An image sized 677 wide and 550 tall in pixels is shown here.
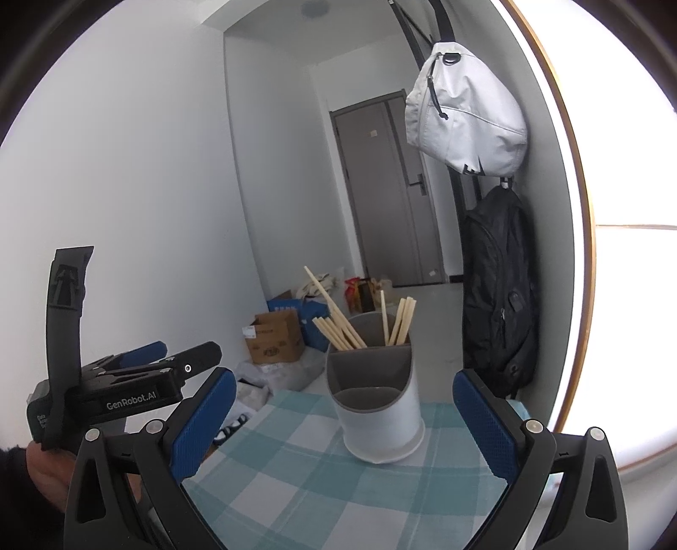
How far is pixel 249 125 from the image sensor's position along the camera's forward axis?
1.427 m

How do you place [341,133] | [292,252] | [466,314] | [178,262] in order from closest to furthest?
[466,314]
[178,262]
[292,252]
[341,133]

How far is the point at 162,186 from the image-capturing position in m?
0.910

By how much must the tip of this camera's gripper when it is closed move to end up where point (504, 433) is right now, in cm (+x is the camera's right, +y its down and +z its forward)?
(5.0, 0.9, -6.5)

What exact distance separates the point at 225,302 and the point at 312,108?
7.040 feet

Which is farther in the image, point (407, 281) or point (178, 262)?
point (407, 281)

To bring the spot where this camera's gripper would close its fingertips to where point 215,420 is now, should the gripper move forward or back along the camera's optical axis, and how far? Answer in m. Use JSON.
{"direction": "back", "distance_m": 0.045}

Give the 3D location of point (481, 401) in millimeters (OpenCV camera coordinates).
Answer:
(51, 40, 82)

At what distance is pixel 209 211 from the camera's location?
1173 millimetres

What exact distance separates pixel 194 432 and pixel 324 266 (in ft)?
7.224

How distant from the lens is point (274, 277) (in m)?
1.659

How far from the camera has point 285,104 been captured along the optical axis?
178.2cm

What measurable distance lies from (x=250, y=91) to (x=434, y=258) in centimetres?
223.6

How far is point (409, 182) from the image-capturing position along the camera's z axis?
2.334m

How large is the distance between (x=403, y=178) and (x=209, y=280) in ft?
6.601

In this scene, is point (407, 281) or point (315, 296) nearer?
point (315, 296)

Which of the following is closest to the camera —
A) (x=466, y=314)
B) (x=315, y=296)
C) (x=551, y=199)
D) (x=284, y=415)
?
(x=551, y=199)

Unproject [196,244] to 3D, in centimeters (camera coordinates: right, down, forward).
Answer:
(-72.9, -23.7, 110.1)

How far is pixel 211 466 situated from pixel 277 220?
1623 millimetres

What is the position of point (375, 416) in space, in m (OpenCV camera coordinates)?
(0.032, 0.136, 0.263)

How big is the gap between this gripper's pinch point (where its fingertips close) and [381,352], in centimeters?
19.4

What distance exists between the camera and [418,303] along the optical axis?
210.1 cm

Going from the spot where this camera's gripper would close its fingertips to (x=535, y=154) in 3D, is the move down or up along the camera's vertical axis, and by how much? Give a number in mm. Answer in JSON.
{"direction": "up", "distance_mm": 258}

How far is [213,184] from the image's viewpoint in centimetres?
117.9

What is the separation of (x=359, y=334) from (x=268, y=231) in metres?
1.444

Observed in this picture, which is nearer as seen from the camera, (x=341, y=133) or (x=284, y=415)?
(x=284, y=415)

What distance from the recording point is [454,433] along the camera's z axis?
30.8cm
